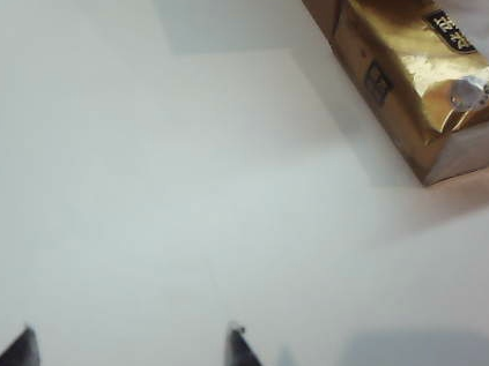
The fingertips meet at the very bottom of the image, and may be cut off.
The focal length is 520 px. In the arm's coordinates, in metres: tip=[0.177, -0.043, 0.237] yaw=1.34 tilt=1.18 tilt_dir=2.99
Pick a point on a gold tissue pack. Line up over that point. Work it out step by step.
Gold tissue pack: at (432, 81)
Spot straight below the gripper: below the image
Gap right in the image ≈ 0.135 m
Gap up in the image ≈ 0.202 m
Image right, in the arm's axes = (cos(yaw), sin(yaw)) = (cos(1.34), sin(1.34)) = (0.229, 0.973)
Image up, in the arm's axes = (-sin(yaw), cos(yaw)) = (-0.973, 0.229)
Move = gap right * image right + gap up * image up = 0.135 * (0.229, 0.973) + 0.202 * (-0.973, 0.229) = (-0.166, 0.178) m
Goal = tip + move = (0.177, -0.043) + (-0.166, 0.178) = (0.011, 0.135) m
Distance to move = sqrt((-0.166)^2 + 0.178^2) = 0.243 m
Lined up already (within 0.02 m)? 0.243 >= 0.02, so no
